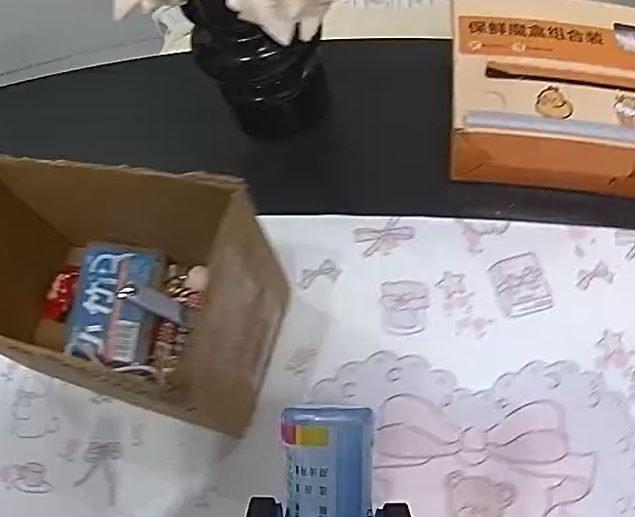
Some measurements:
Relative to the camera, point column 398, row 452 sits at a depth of 356mm.
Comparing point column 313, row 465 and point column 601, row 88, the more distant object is point column 601, row 88.
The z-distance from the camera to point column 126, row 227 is 379mm.
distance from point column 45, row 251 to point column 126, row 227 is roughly 89mm
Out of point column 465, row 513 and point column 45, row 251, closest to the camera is point column 465, row 513.
